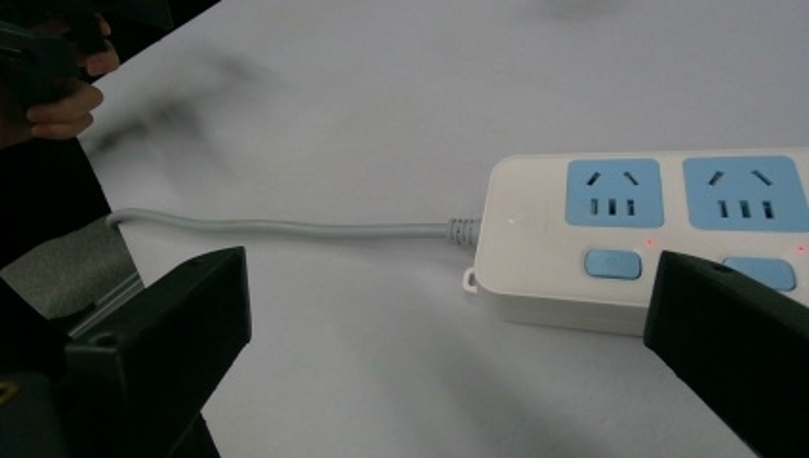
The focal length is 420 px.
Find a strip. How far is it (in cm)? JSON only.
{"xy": [659, 233], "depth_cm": 14.9}
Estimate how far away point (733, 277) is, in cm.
7.6
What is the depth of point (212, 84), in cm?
39.2
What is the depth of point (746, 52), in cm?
21.9
